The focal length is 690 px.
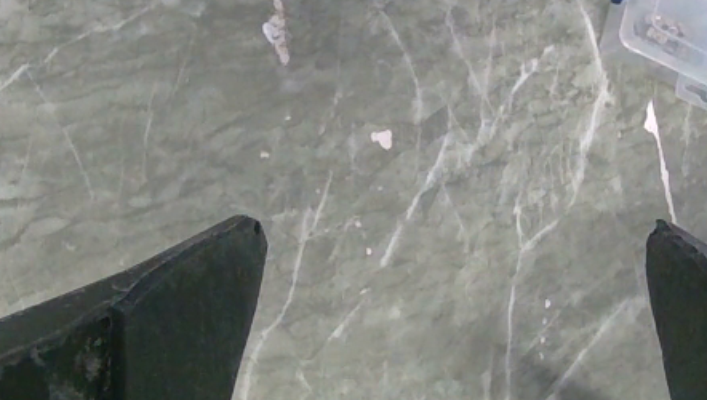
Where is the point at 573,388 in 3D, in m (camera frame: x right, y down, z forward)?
(0.130, 0.111, 0.400)

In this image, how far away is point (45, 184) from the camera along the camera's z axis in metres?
0.353

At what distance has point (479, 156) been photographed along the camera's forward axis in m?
0.395

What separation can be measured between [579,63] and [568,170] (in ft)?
0.225

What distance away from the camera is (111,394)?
0.097 m

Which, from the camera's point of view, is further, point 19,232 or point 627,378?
point 627,378

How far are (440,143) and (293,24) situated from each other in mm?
103

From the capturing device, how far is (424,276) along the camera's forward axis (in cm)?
38.6

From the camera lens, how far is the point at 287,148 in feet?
1.230

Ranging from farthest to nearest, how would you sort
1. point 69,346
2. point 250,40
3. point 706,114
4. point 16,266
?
point 706,114, point 250,40, point 16,266, point 69,346

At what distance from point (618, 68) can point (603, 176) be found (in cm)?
7.2

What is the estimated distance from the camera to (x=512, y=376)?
0.393 m

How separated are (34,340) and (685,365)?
100 mm

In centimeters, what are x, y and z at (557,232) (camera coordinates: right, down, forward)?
(12.3, 2.0, 40.3)

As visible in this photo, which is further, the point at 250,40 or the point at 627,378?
the point at 627,378

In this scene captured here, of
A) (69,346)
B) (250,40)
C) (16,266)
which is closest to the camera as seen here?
(69,346)

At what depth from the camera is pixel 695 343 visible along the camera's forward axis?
110 mm

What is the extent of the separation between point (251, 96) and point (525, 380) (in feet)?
0.720

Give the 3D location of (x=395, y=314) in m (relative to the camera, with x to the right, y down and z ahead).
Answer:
(0.025, 0.062, 0.382)

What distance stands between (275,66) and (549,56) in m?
0.164

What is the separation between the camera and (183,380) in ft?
0.389

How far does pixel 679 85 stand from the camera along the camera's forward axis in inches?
16.68

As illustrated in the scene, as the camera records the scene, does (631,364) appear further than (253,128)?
Yes
